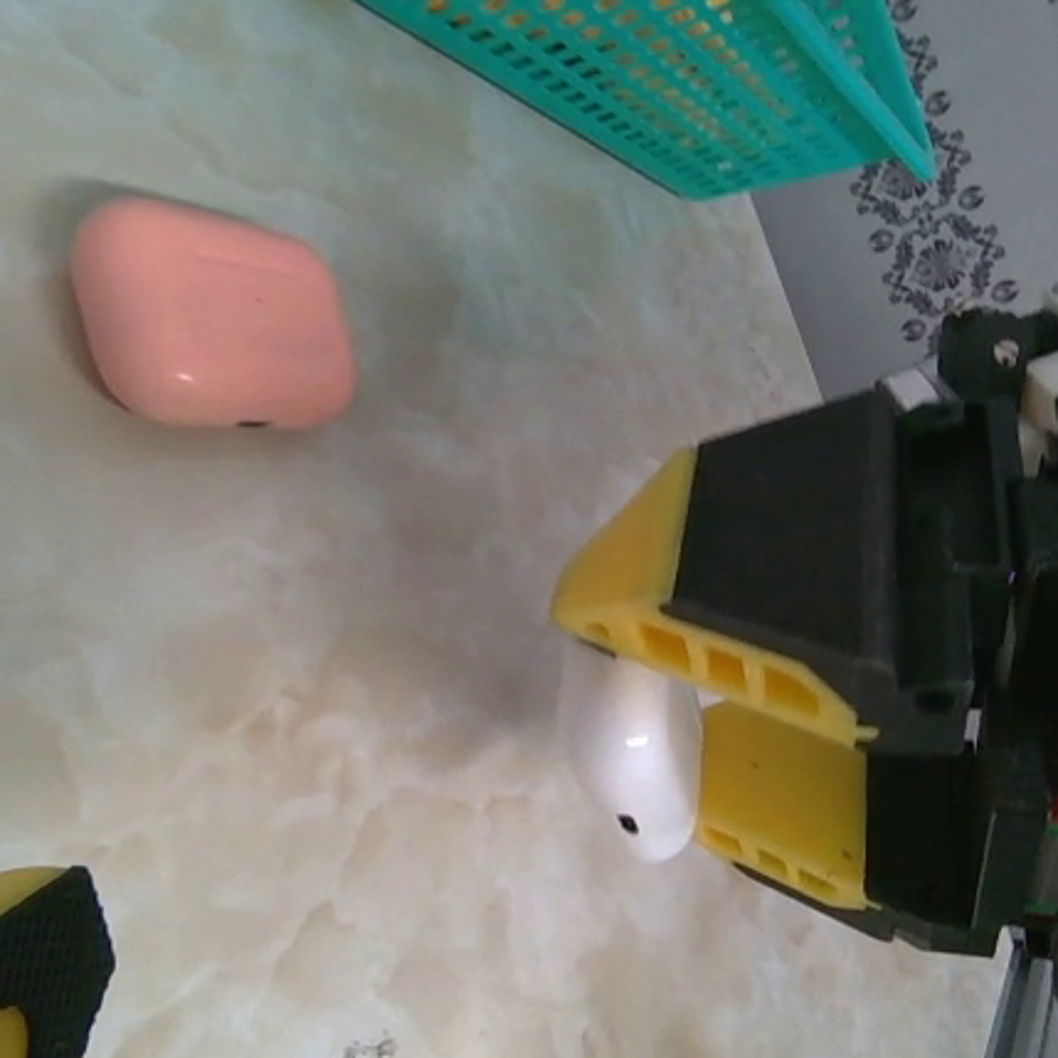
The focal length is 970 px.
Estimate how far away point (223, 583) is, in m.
0.20
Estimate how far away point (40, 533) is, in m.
0.17
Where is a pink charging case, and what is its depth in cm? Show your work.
Location: (213, 314)
Edges: (81, 310), (342, 316)
Size in the image = sqrt((342 - 81)^2 + (316 - 310)^2) = 261 px
Physical size: about 5.5 cm
Distance = focal length * physical size / size in the image = 970 * 5.5 / 261 = 20.4 cm
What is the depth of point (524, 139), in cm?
35.4
